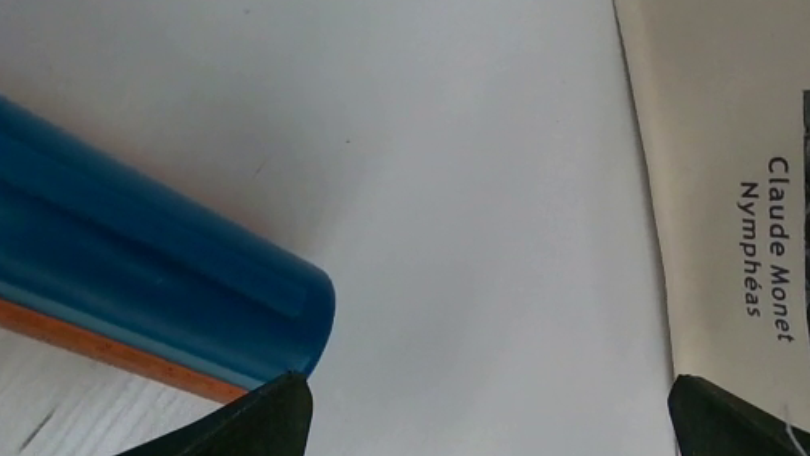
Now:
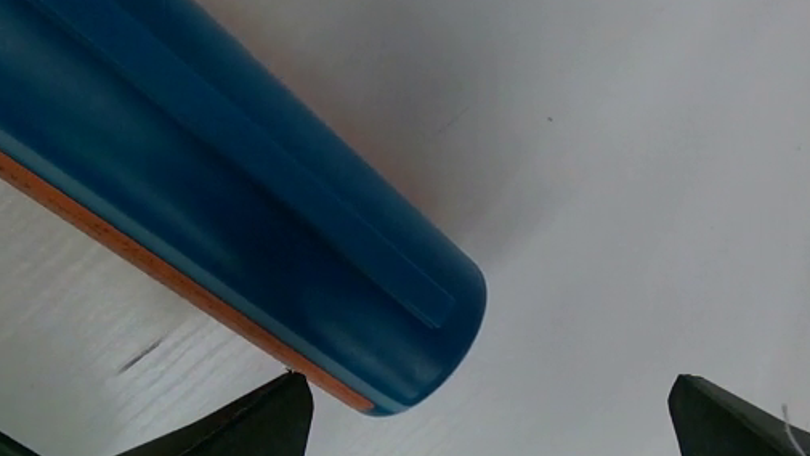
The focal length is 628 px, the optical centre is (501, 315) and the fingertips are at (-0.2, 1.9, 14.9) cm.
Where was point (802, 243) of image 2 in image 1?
[585, 196]
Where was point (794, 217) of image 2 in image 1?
[572, 177]
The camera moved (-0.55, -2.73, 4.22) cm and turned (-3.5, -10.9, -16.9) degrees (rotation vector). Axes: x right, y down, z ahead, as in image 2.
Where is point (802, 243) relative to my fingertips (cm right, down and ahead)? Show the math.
In image 1: (585, 196)
Lens distortion: small
Without the rotation = (585, 196) rotated by (3.5, 10.9, 16.9) degrees = (751, 199)
Shift in x = 751 - 802 = -51 px
Pixels from centre = 751 - 501 = 250 px
Depth = (focal length × move right - pixels from centre × move ahead) / shift = (628 × (-0.55) - 250 × 4.22) / (-51) = (-345.4 - 1055) / (-51) = -1400.4 / (-51) = 27.5 cm
Right of the camera = (x - centre x) × depth / focal length = (802 - 501) × 27.5 / 628 = 13.2 cm
Down from the camera = (y - centre y) × depth / focal length = (243 - 315) × 27.5 / 628 = -3.2 cm
Offset = (right, down, depth) - fingertips = (13.2, -3.2, 27.5) - (-0.2, 1.9, 14.9) = (13.4, -5.1, 12.6) cm
Between the fingers? no
